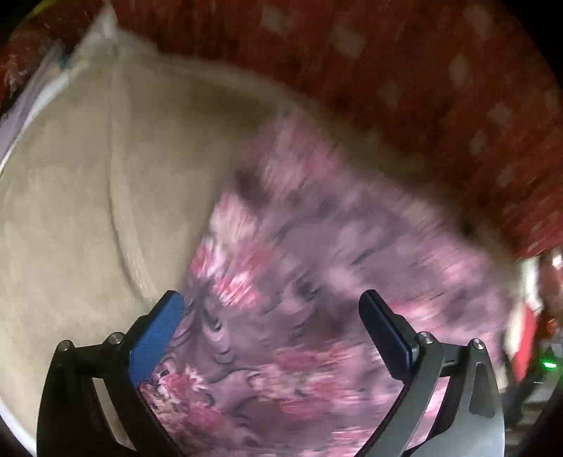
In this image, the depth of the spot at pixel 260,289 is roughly 4.7 in.
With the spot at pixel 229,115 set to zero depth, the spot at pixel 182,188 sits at -1.2 in.
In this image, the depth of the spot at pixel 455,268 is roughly 5.7 in.
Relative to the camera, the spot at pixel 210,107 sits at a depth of 6.6 in.
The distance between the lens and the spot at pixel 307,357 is 4.3 in.
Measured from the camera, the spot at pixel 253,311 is 4.6 in away.
